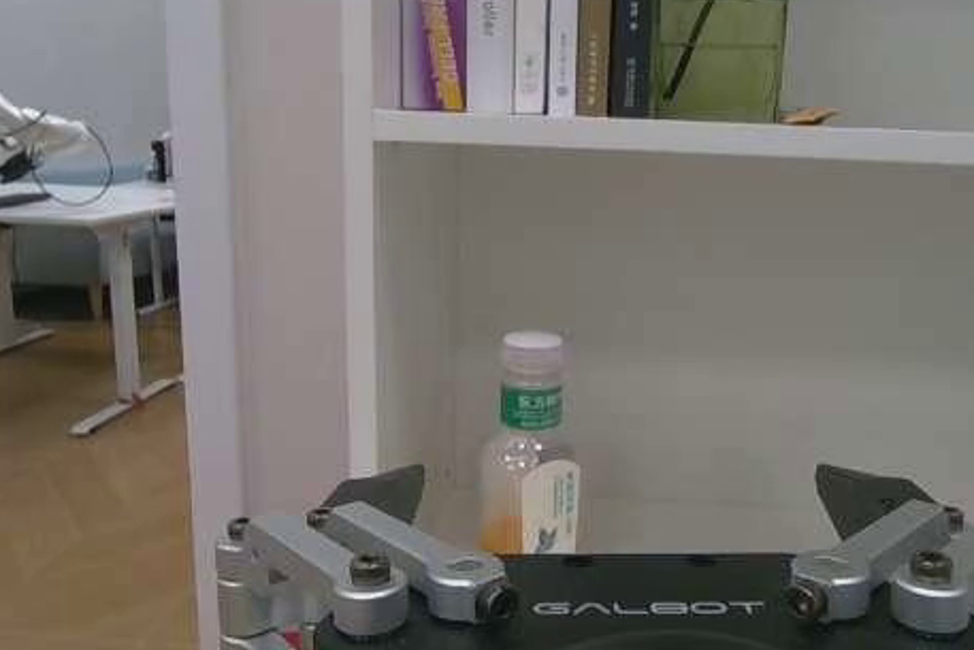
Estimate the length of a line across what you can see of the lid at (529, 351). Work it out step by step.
Actual size ≈ 4.0 cm
Opposite edges: (501, 351), (563, 351)
Size in pixels = 563 − 501 = 62 px
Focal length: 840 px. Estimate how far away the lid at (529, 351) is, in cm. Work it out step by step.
Depth = focal length × actual size ÷ size in pixels = 840 × 4.0 ÷ 62 = 54.2 cm
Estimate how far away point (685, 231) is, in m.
0.73
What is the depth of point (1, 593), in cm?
191.0
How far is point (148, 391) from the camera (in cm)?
318.1
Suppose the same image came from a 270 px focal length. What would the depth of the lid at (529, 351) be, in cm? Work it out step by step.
Depth = focal length × actual size ÷ size in pixels = 270 × 4.0 ÷ 62 = 17.4 cm
